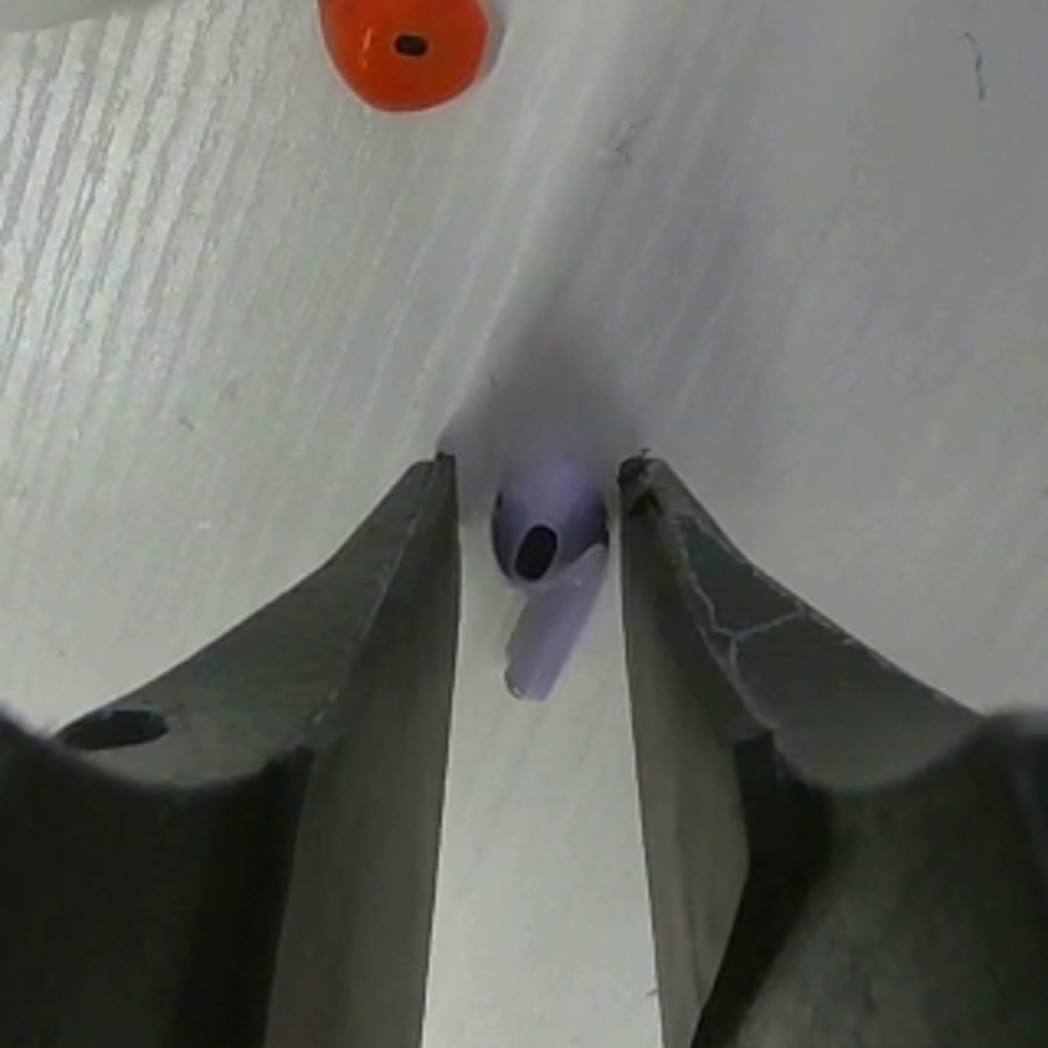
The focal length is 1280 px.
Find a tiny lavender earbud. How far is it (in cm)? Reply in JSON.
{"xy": [551, 499], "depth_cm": 14.9}
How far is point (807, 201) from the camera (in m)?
0.142
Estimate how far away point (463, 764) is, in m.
0.163
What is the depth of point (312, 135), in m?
0.140
